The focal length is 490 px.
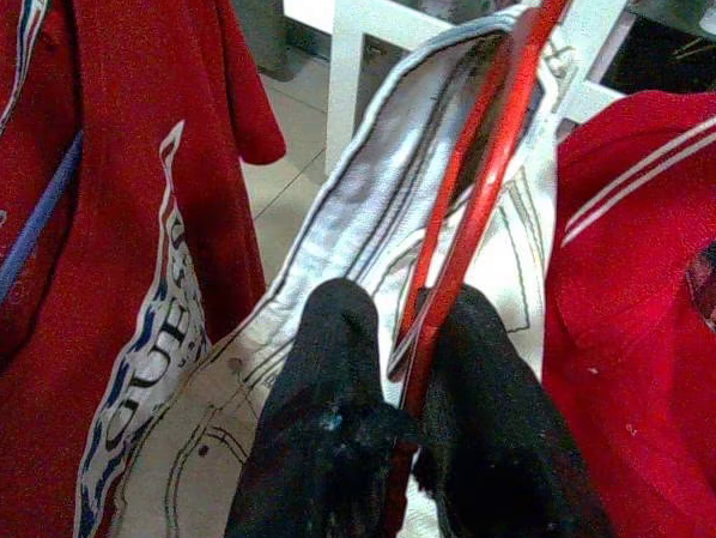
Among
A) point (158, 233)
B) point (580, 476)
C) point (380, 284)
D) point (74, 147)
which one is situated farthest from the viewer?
point (158, 233)

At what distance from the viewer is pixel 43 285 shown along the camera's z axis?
0.688 feet

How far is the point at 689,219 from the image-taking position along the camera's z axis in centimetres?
14.9

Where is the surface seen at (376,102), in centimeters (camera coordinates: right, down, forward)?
(0.5, -4.2, 12.1)

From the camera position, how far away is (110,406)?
0.255 metres

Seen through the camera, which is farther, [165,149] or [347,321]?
[165,149]

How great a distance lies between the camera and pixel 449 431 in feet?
0.227

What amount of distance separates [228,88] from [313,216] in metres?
0.265

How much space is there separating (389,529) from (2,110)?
0.629 feet

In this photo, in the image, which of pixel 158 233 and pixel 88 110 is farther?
pixel 158 233

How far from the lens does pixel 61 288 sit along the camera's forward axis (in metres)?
0.218

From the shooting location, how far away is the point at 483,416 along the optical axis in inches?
2.55

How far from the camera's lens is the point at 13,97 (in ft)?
0.571

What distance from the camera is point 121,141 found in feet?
0.766

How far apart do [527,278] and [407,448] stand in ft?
0.286

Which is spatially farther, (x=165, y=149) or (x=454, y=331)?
(x=165, y=149)

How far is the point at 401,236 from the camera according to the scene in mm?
137

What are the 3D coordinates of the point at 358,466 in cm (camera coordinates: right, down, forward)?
(0.0, 2.6, 6.2)

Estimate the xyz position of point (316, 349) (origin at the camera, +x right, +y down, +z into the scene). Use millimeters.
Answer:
(-6, 12, 72)

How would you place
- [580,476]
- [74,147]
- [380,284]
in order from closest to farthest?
[580,476]
[380,284]
[74,147]

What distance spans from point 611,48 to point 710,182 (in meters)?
0.679

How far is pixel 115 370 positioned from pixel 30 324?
0.059 meters

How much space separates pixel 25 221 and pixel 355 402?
185 mm
